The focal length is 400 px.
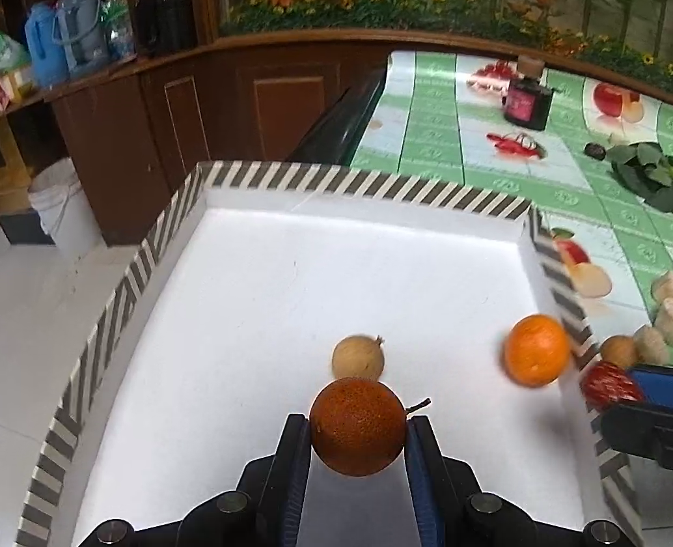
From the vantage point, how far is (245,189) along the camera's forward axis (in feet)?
0.851

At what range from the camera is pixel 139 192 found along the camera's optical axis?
1.358 meters

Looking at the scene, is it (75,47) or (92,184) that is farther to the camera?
(92,184)

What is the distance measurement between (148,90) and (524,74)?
113.1 cm

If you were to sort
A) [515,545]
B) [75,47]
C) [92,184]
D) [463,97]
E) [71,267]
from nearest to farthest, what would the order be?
[515,545] < [463,97] < [75,47] < [92,184] < [71,267]

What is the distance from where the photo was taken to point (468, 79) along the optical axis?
1.708 feet

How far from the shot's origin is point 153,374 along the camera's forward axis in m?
0.175

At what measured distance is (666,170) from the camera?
32.7 centimetres

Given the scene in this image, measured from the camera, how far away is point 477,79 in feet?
1.694

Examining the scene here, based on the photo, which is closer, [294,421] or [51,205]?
[294,421]

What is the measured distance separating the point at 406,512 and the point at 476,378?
76 mm

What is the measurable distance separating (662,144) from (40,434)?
5.366ft

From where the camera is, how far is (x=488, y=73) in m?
0.509

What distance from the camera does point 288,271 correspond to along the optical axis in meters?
0.230

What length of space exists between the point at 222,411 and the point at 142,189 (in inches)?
55.61

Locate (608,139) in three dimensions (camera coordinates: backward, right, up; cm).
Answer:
(-45.2, 37.6, 20.7)

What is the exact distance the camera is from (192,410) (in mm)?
164

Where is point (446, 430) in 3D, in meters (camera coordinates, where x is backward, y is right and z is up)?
(-0.162, 0.049, -0.068)

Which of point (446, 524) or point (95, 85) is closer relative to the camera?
point (446, 524)

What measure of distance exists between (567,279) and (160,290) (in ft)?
0.734

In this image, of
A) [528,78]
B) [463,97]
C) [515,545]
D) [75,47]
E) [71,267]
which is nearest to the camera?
[515,545]

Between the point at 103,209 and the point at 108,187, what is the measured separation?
11.7 centimetres

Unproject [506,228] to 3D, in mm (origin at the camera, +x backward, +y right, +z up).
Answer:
(-256, 114, 34)
